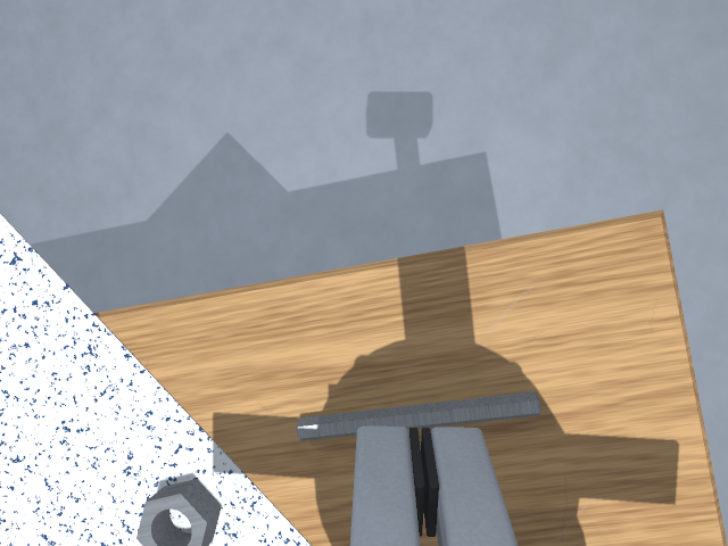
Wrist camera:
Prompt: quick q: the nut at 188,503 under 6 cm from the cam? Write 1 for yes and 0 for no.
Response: 0

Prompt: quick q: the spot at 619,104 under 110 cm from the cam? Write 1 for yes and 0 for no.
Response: 1

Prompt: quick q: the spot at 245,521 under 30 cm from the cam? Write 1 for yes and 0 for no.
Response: 1

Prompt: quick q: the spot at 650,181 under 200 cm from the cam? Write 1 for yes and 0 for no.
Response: 1

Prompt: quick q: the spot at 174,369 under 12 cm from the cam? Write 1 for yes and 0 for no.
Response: 0

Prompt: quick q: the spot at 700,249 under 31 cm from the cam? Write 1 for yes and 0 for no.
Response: 0

